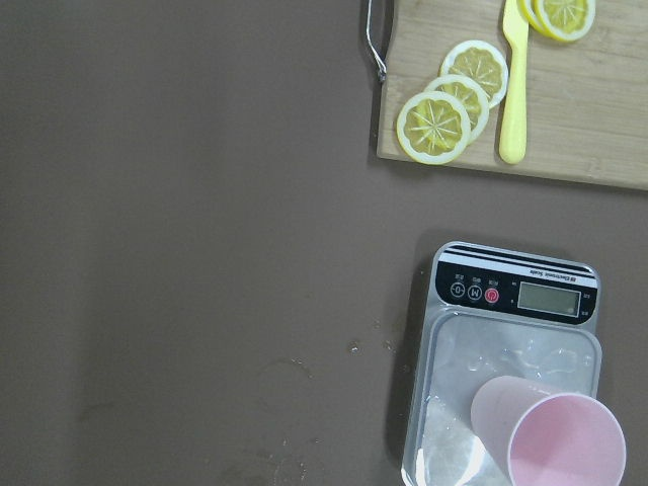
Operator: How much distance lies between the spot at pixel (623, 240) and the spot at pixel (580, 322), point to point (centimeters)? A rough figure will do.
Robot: 9 cm
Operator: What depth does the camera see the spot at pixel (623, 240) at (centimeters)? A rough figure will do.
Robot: 42 cm
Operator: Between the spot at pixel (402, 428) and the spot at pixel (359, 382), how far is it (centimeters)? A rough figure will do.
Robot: 5 cm
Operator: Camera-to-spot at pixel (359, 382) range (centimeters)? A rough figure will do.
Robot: 39 cm
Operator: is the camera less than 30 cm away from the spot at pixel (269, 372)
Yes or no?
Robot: No
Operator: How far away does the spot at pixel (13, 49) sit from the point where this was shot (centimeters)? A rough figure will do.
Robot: 36 cm
